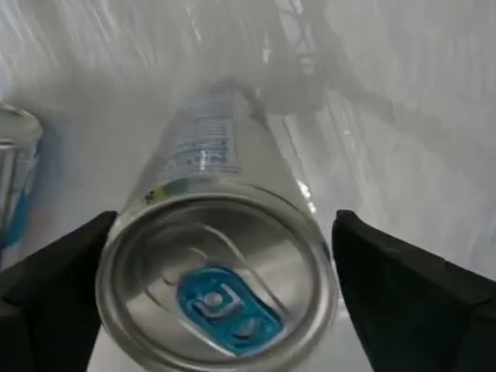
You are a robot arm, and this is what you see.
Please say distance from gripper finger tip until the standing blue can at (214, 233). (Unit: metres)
approx. 0.030 m

